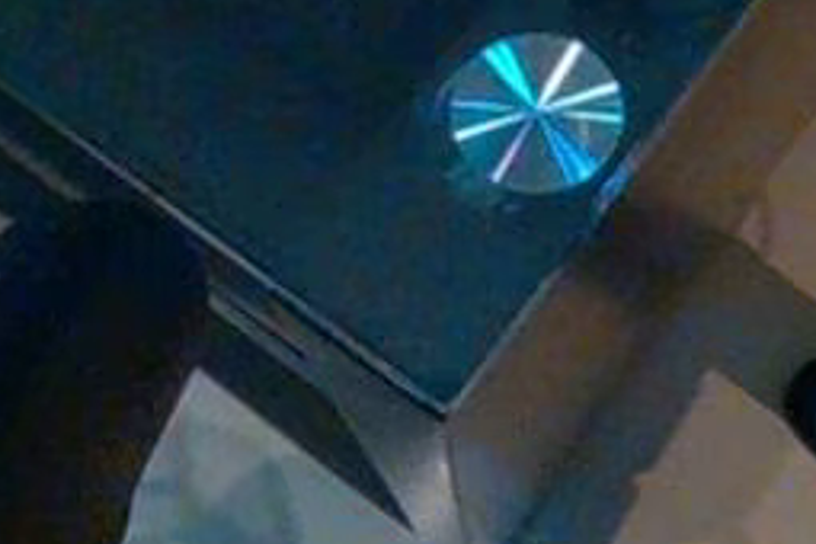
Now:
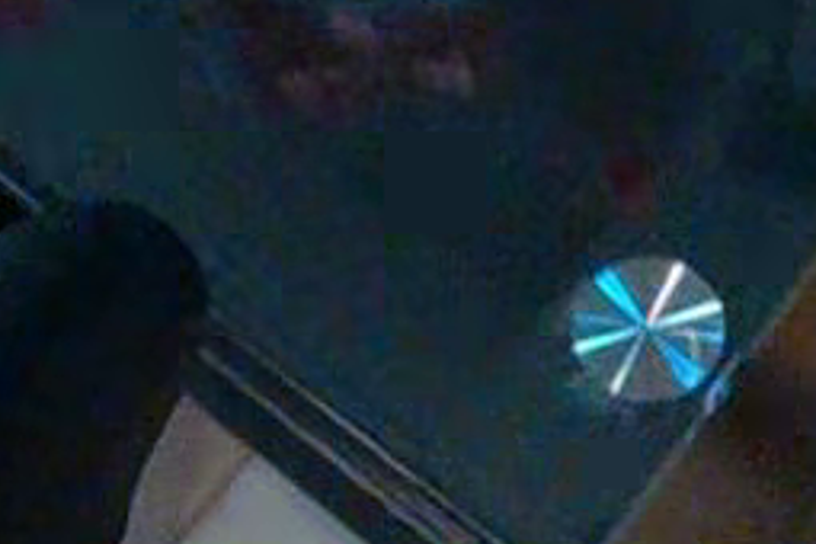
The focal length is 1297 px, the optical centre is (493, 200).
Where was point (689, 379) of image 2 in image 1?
[578, 171]
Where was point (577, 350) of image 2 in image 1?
[456, 137]
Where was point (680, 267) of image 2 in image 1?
[576, 46]
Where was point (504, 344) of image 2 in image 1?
[370, 137]
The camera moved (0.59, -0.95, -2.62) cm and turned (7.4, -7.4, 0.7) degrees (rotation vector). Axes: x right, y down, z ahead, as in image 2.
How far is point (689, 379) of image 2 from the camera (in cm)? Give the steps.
Match in image 1: (578, 171)
Lens distortion: small
Corrected for the turn = (578, 171) rotated by (-7.4, 7.4, -0.7) degrees = (750, 338)
Parallax in x = 750 - 689 = 61 px
Pixels from centre = 750 - 493 = 257 px
Depth = (focal length * move right - pixels from centre * move ahead) / parallax = (1297 * 0.59 - 257 * (-2.62)) / 61 = (765.23 - (-673.34)) / 61 = 1438.57 / 61 = 23.6 cm
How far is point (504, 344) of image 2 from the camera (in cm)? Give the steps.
Match in image 1: (370, 137)
Lens distortion: small
Corrected for the turn = (370, 137) rotated by (-7.4, 7.4, -0.7) degrees = (538, 305)
Parallax in y = 305 - 344 = -39 px
Pixels from centre = 305 - 200 = 105 px
Depth = (focal length * move down - pixels from centre * move ahead) / parallax = (1297 * (-0.95) - 105 * (-2.62)) / (-39) = (-1232.15 - (-275.1)) / (-39) = -957.05 / (-39) = 24.5 cm
